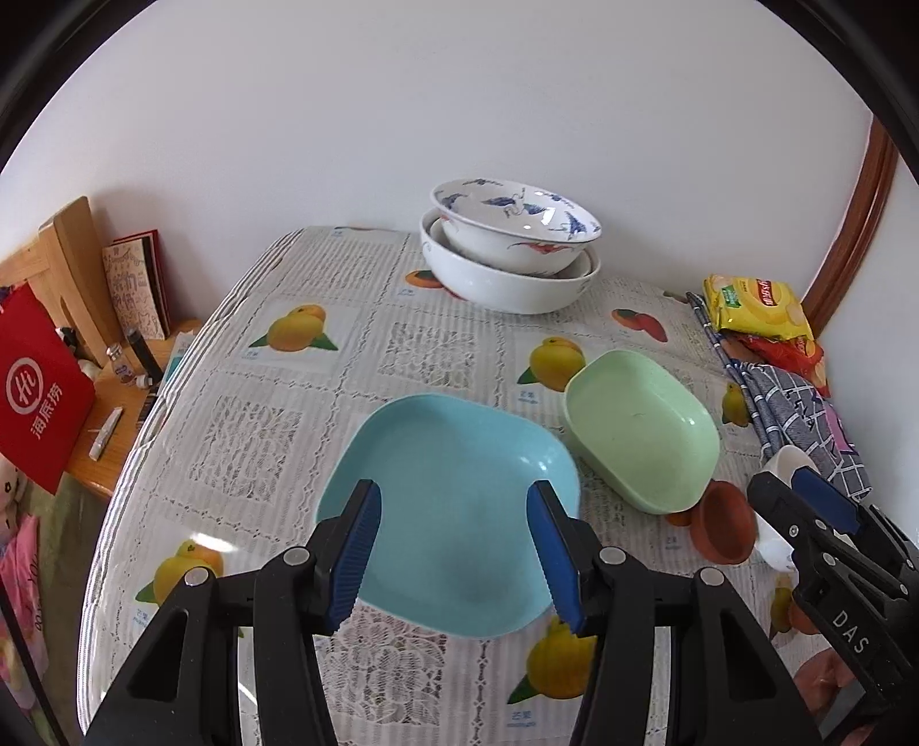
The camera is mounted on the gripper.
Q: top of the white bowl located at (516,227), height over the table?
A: 100mm
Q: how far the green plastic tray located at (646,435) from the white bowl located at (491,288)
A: 192mm
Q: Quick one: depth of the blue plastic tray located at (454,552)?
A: 201mm
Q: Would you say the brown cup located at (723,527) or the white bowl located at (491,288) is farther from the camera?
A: The white bowl
